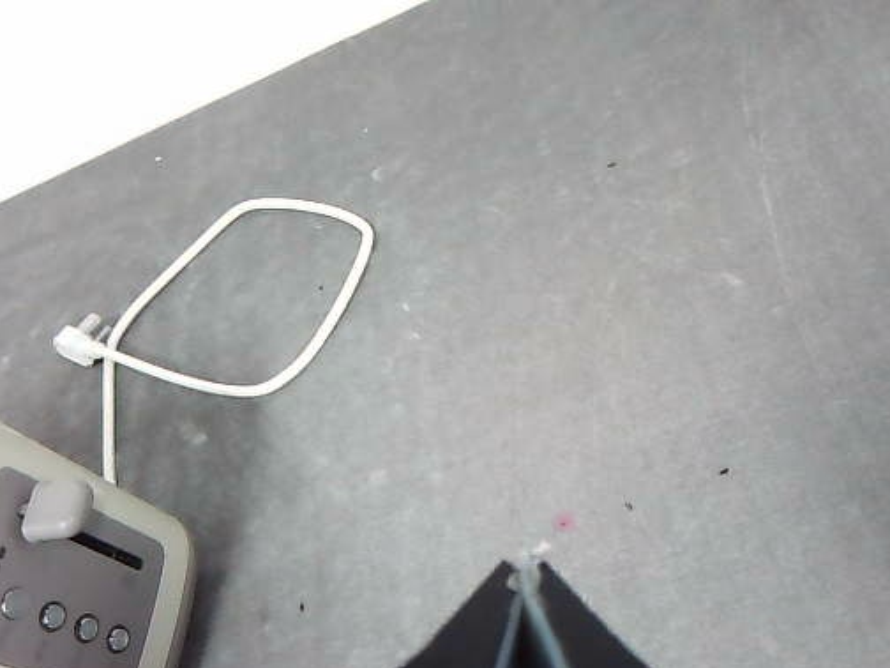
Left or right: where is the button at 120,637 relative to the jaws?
left

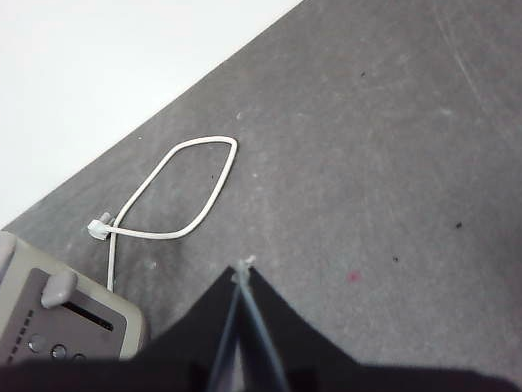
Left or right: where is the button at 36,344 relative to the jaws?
left

